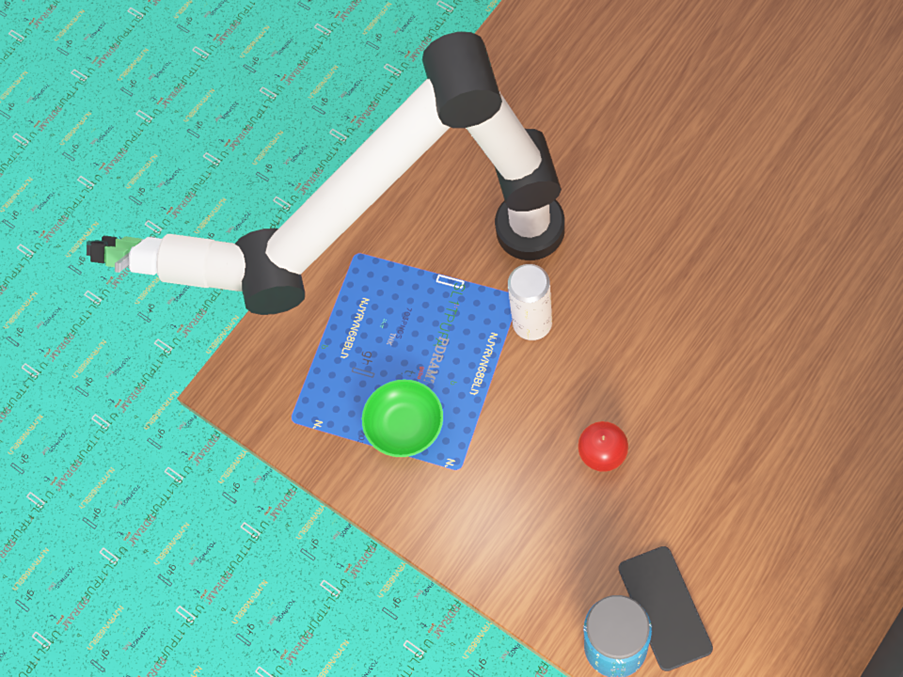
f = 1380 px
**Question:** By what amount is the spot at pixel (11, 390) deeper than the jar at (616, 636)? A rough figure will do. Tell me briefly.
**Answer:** The spot at pixel (11, 390) is farther by 1.1 m.

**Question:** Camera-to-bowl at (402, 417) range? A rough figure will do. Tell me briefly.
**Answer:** Close to 1.8 m.

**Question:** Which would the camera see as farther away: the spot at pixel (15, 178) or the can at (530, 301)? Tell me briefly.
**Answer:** The spot at pixel (15, 178) is further away.

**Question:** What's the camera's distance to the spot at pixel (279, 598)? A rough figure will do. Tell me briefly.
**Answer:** 2.4 m or so.

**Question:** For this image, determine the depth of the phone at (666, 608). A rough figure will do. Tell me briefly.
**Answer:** Approximately 1.7 m.

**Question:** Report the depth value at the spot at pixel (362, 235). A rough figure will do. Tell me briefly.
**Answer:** 1.9 m.

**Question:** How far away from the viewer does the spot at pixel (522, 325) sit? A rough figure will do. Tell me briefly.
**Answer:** 1.8 m from the camera.

